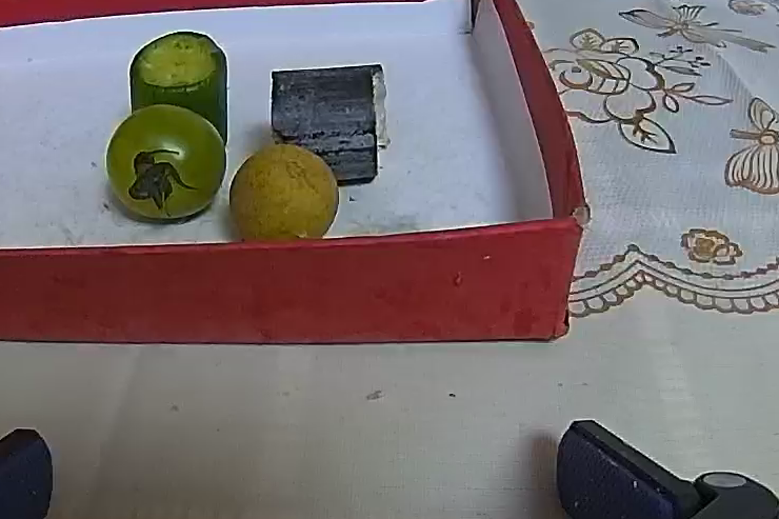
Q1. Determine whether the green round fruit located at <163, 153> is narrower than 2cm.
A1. no

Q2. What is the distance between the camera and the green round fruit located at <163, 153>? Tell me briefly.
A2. Roughly 21.4cm from the viewpoint.

